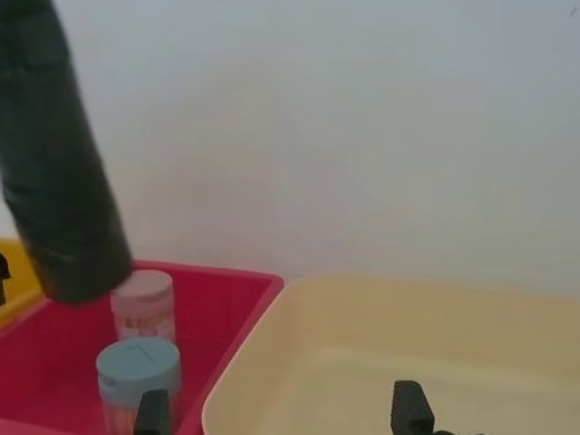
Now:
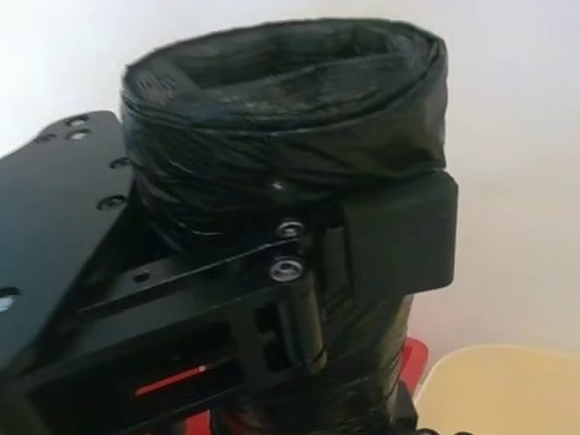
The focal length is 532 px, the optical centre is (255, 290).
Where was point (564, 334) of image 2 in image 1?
[389, 273]
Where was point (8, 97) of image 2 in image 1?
out of view
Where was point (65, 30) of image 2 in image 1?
out of view
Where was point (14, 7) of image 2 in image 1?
out of view
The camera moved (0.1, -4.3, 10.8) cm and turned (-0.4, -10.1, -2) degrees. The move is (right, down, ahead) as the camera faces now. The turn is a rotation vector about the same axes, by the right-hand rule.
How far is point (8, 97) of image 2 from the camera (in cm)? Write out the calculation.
Same point in image 1: out of view, so can't triangulate
Depth: about 51.1 cm
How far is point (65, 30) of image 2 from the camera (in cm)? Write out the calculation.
Same point in image 1: out of view, so can't triangulate
Depth: about 44.4 cm
